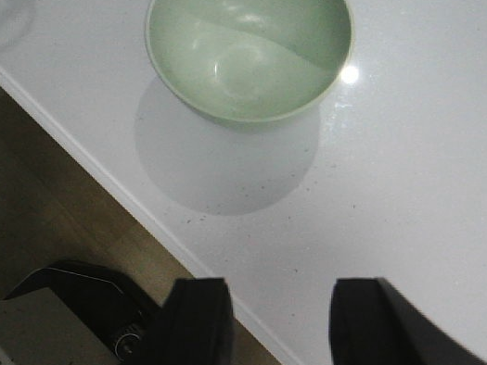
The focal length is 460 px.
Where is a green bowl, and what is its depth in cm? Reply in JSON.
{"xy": [249, 50], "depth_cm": 34.5}
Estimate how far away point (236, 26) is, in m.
0.344
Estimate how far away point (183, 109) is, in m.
0.344
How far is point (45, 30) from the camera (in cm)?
35.8
